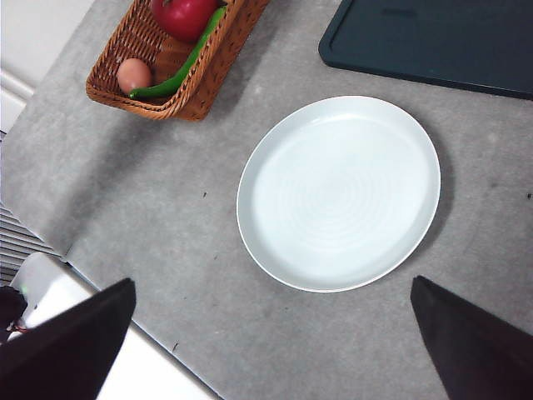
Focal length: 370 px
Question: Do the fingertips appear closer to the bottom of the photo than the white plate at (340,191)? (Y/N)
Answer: Y

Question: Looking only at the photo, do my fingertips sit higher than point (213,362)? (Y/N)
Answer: Y

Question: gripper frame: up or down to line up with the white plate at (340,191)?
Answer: down

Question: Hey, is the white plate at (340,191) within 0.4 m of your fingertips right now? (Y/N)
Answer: Y

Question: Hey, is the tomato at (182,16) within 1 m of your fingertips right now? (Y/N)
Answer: Y

